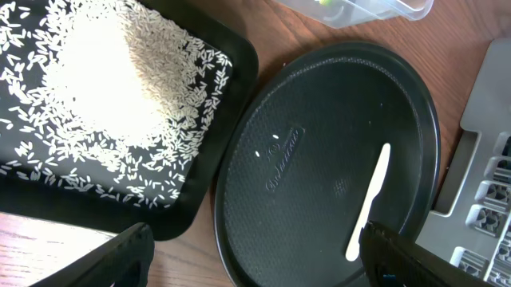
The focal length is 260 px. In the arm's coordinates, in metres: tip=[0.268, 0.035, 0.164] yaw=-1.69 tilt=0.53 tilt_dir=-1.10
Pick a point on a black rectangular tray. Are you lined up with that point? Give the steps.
Black rectangular tray: pixel (30, 199)
Going straight down, the gripper lands at: (176, 150)
Offset right in the image ≈ -0.113 m
Offset up in the image ≈ -0.029 m
Image right, in the arm's axes = (cos(yaw), sin(yaw)) = (cos(-1.69), sin(-1.69)) = (-0.119, -0.993)
Image up, in the arm's axes = (-sin(yaw), cos(yaw)) = (0.993, -0.119)
Move = offset right · image right + offset up · image up = -0.113 · (-0.119, -0.993) + (-0.029) · (0.993, -0.119) = (-0.015, 0.116) m
Target = tip + move = (0.268, 0.035) + (-0.015, 0.116) = (0.253, 0.151) m
Distance to move = √((-0.015)² + 0.116²) = 0.117 m
Lined up (within 0.02 m)? 0.117 ≥ 0.02, so no
